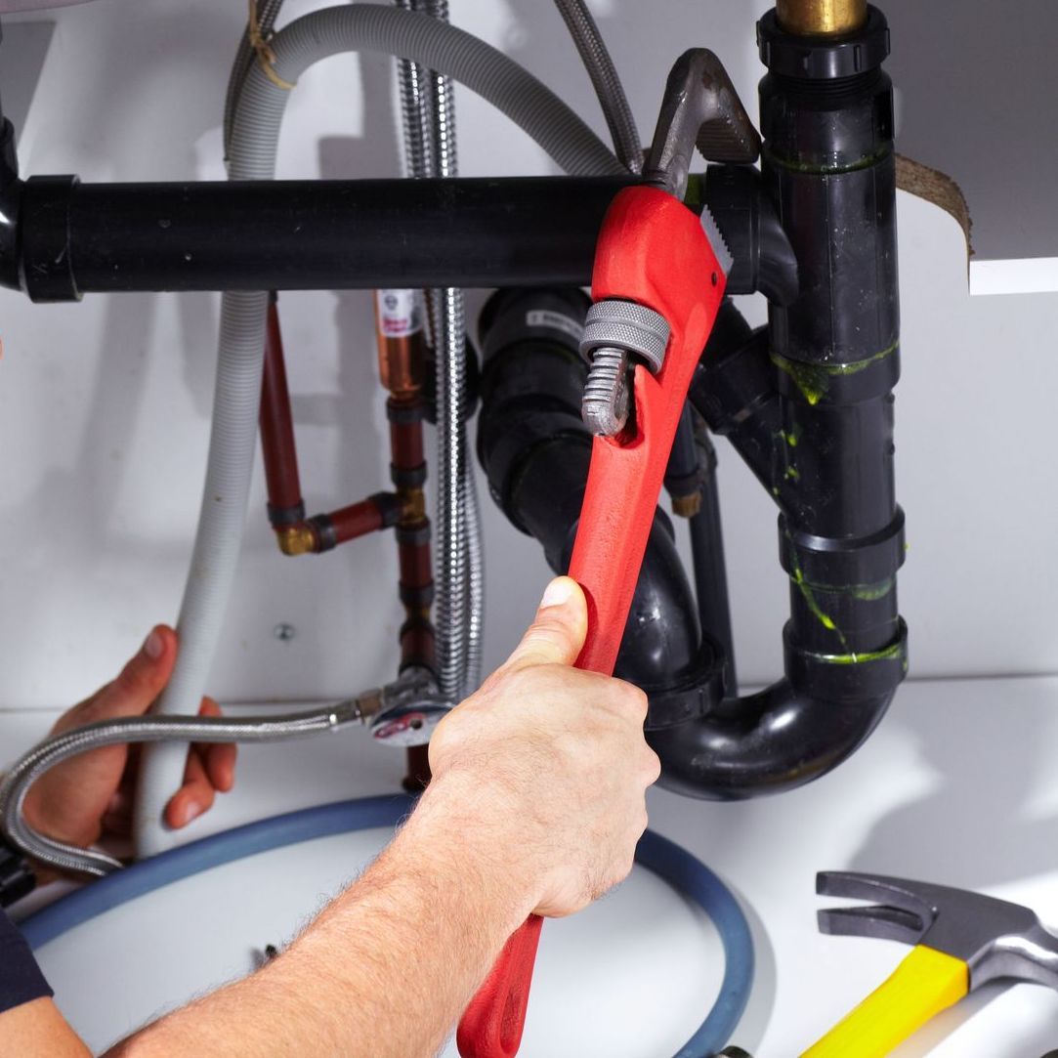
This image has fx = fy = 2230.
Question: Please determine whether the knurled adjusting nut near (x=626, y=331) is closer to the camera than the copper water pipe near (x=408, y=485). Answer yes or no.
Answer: yes

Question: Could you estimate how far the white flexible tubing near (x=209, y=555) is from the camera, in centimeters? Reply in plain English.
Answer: The distance from the camera to the white flexible tubing near (x=209, y=555) is 105.0 centimeters.

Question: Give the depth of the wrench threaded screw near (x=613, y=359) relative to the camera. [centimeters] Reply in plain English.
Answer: The depth of the wrench threaded screw near (x=613, y=359) is 74.7 centimeters.

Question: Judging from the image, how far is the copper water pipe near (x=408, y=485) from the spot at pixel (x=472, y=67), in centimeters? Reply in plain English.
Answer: Going straight from the copper water pipe near (x=408, y=485) to the spot at pixel (x=472, y=67) covers 23.3 centimeters.

